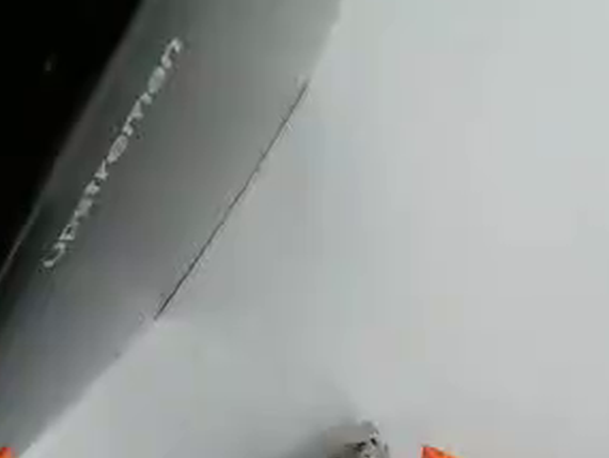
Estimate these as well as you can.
Operator: How far off is pixel (522, 16) from whoever took this picture?
Robot: roughly 35.9 inches
Operator: If I'm looking through this camera, how far away is pixel (541, 296)?
Robot: roughly 36.3 inches
Operator: Estimate the camera's range to pixel (240, 418).
Robot: roughly 34.6 inches
